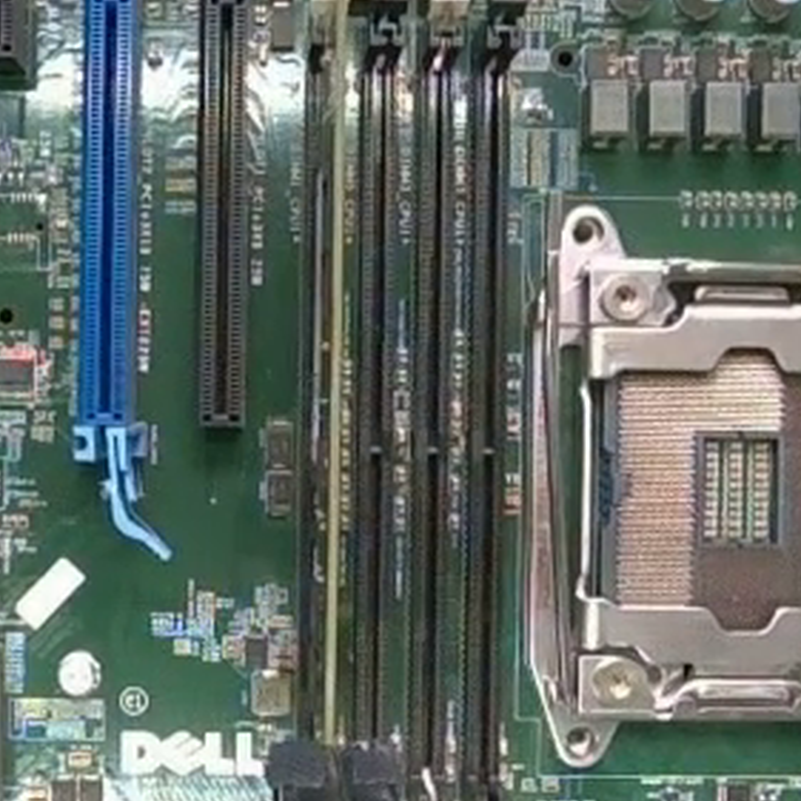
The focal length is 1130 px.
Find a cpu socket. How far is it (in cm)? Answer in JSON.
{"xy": [734, 431], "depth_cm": 20.6}
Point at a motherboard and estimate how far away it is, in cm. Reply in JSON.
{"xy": [340, 189], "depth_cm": 18.6}
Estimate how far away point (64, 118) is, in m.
0.208
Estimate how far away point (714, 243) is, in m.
0.209
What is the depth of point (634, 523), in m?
0.206
